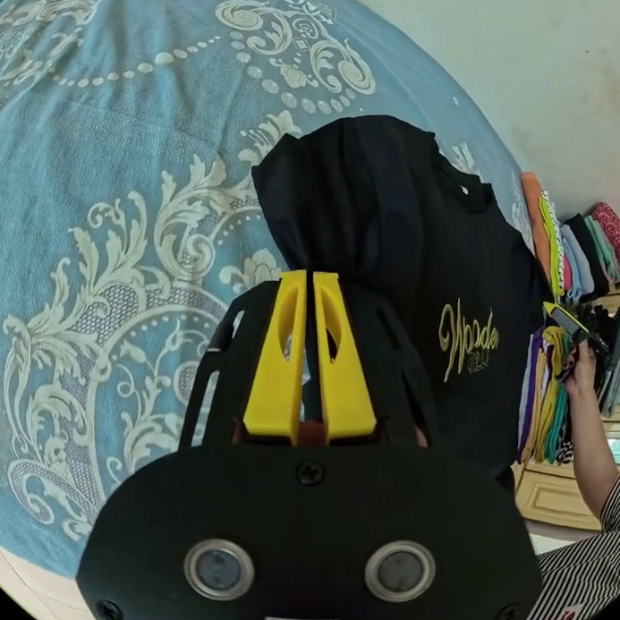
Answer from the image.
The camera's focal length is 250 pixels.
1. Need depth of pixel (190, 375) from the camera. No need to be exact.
0.18 m, roughly.
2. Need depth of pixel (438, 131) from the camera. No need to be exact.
0.38 m, roughly.
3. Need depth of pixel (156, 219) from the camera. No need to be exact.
0.17 m, roughly.
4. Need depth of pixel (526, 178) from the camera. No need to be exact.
0.68 m, roughly.
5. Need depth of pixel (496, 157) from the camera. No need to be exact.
0.56 m, roughly.
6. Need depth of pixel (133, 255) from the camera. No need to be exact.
0.16 m, roughly.
